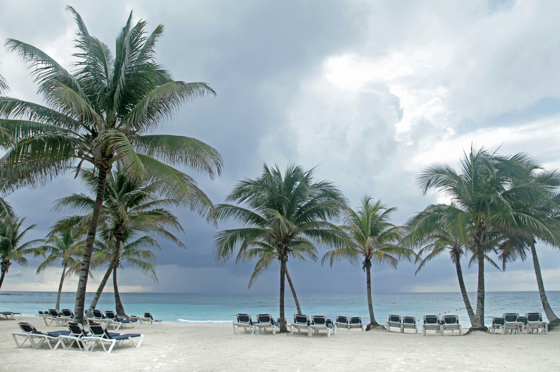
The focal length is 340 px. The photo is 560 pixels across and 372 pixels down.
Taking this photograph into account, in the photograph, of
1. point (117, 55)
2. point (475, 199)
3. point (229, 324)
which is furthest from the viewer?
point (229, 324)

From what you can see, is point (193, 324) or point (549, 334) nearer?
point (549, 334)

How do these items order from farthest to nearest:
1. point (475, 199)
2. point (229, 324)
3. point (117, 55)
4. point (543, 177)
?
1. point (229, 324)
2. point (543, 177)
3. point (475, 199)
4. point (117, 55)

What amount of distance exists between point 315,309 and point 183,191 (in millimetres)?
51420

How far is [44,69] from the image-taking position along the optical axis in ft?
27.2

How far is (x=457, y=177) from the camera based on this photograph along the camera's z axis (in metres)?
12.9

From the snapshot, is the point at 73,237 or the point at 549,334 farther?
the point at 73,237

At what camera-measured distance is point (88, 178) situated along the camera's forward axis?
13.7m

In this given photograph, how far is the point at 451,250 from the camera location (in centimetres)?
1705

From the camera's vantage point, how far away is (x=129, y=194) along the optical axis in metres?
15.1

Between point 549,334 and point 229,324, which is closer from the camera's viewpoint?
point 549,334

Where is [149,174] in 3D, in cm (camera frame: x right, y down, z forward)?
(-311, -26, 820)

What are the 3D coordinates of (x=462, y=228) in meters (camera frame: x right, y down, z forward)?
(6.15, 1.42, 11.58)

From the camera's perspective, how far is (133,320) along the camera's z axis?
1505 cm

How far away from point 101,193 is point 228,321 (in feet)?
93.3

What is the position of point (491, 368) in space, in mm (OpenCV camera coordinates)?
(4141, 3574, 6730)

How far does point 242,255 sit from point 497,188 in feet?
34.7

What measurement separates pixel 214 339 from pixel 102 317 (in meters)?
6.70

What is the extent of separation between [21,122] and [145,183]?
23.5ft

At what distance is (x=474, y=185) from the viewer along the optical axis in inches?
512

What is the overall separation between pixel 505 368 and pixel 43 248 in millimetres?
26591

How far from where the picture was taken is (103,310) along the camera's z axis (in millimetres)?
51344

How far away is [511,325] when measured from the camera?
511 inches
